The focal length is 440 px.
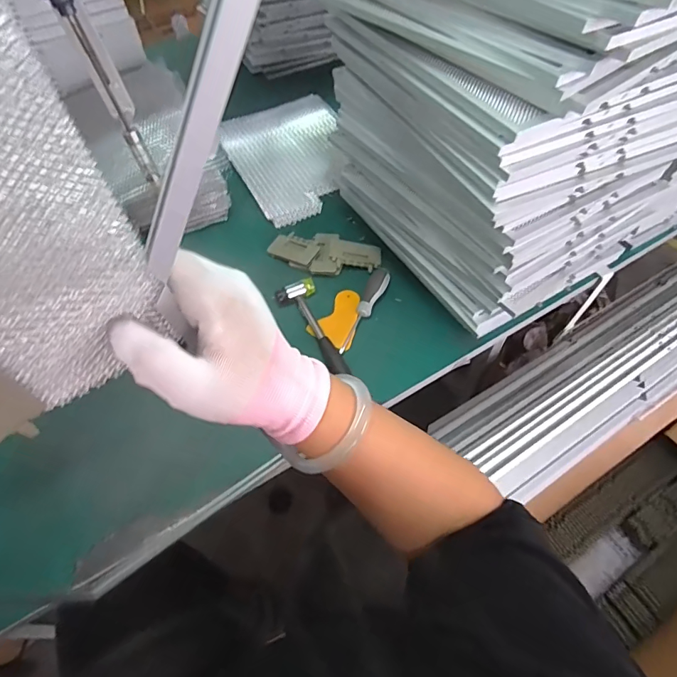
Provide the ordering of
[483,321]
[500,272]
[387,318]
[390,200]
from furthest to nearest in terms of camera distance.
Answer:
1. [387,318]
2. [390,200]
3. [483,321]
4. [500,272]

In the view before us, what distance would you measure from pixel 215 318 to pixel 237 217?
0.60 metres

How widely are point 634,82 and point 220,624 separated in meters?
0.84

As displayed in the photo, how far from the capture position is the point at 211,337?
0.23m

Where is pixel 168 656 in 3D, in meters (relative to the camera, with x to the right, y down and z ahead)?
(-0.238, 0.444, 0.625)

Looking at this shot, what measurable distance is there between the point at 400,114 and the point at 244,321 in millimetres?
393

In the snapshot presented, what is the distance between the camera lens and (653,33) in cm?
33.5

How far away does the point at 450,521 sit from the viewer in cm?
32.7

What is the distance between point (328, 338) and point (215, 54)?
498mm

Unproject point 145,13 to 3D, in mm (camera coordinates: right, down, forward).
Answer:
(-852, -1433, 1951)

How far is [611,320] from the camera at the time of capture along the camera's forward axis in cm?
84.9

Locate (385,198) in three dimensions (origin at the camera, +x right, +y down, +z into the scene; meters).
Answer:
(0.068, -0.201, 0.633)

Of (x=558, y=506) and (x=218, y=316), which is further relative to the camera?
(x=558, y=506)

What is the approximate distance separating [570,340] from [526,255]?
43.5 cm

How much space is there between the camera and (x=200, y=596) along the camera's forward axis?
67.1 centimetres

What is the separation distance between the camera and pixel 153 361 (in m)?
0.22

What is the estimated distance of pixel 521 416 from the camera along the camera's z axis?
2.380 ft

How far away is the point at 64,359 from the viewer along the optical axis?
0.23 m

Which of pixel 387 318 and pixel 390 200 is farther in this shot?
pixel 387 318

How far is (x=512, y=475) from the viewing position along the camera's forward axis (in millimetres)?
673

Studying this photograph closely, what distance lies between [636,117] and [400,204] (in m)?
0.27

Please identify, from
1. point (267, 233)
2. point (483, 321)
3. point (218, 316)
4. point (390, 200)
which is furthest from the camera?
point (267, 233)
